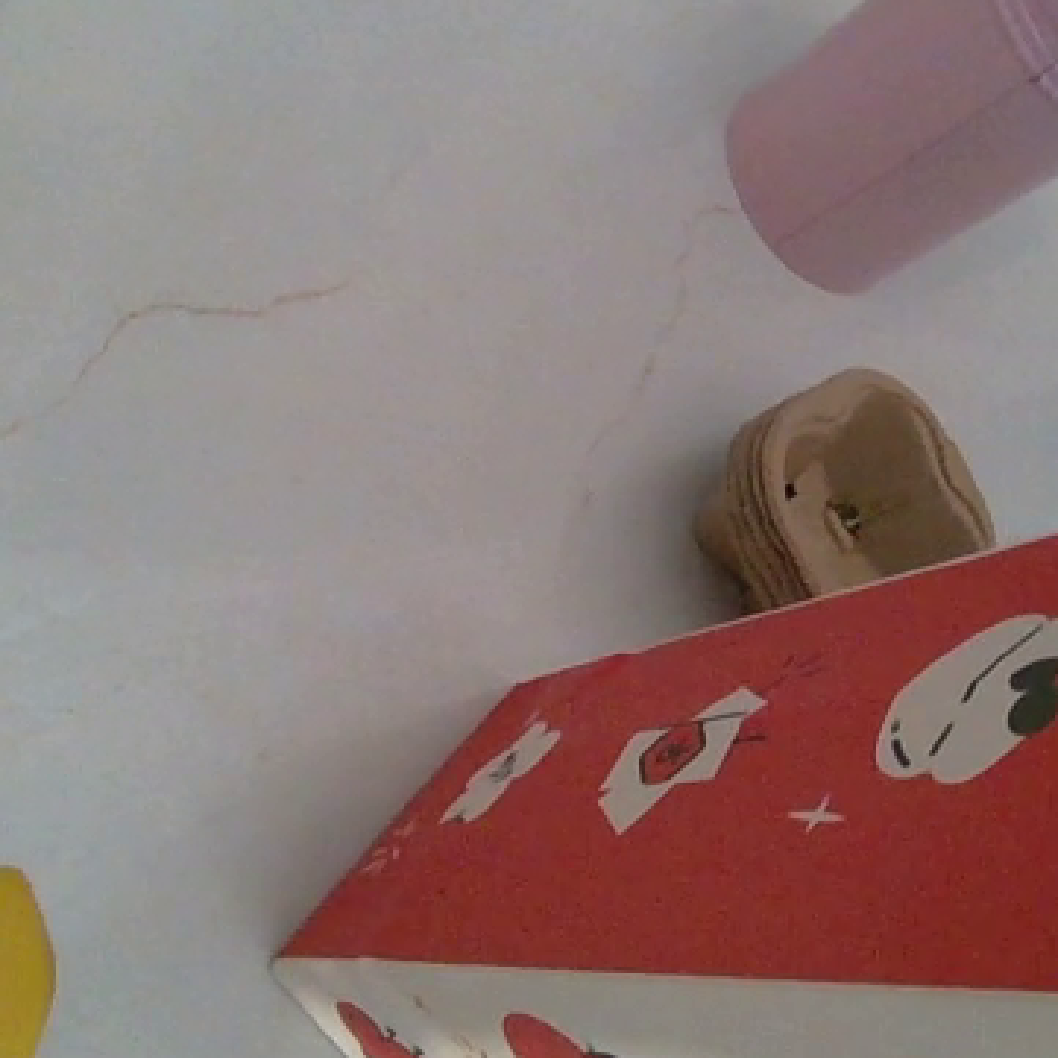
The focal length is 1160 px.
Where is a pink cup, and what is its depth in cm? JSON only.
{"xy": [959, 89], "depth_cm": 41.8}
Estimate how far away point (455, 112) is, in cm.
41.9
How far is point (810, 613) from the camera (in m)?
0.234
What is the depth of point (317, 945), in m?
0.278
